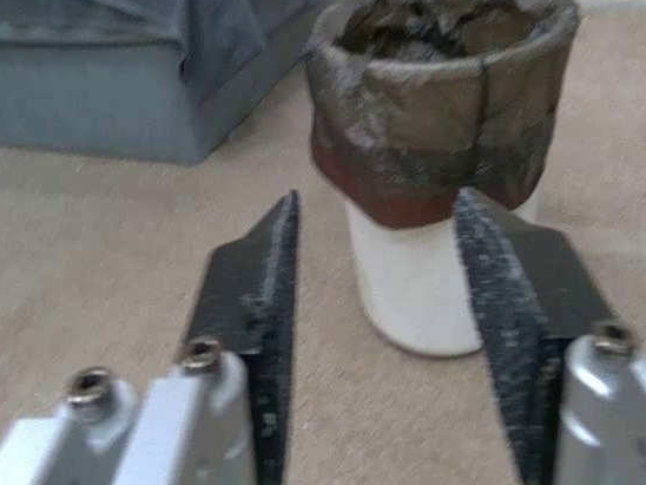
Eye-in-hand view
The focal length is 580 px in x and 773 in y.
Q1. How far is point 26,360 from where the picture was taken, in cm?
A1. Close to 63.1 centimeters.

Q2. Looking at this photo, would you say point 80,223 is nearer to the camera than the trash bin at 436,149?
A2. no

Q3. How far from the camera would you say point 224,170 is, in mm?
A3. Looks like 924 millimeters.

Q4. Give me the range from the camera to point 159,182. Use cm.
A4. Somewhere near 92.1 centimeters.

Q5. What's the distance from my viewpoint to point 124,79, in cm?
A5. Point 124,79 sits about 98.7 centimeters away.

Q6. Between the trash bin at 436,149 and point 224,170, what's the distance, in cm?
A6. Roughly 50.8 centimeters in a straight line.

